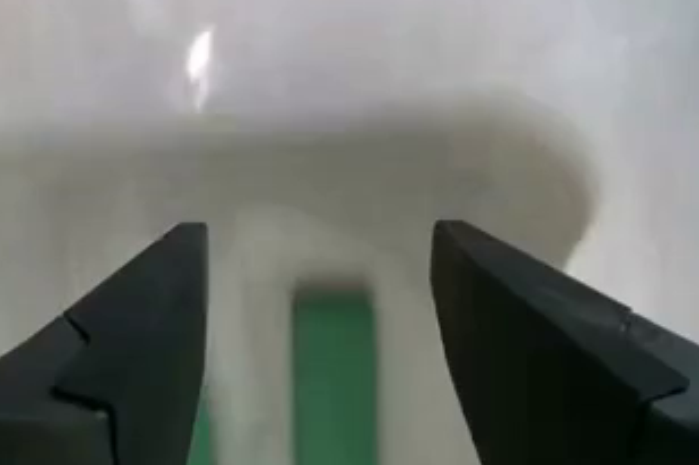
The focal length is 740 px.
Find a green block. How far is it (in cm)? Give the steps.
Location: (332, 391)
Edge pixels: (295, 418), (376, 416)
Size in the image = √((376 - 295)² + (418 - 416)²) = 81 px
Real size ≈ 2.4 cm
Distance = focal length × real size / size in the image = 740 × 2.4 / 81 = 21.9 cm
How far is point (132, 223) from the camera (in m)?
0.224
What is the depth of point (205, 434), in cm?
22.4
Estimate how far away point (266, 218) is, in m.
0.222
